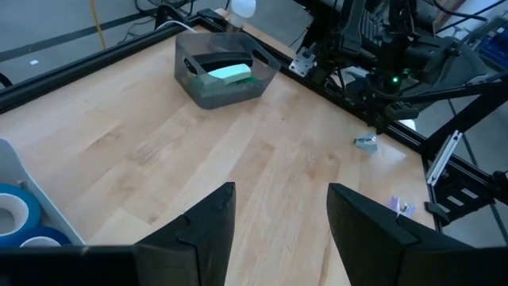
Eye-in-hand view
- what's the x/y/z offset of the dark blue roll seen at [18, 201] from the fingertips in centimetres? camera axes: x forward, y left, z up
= (14.9, 25.1, -3.7)
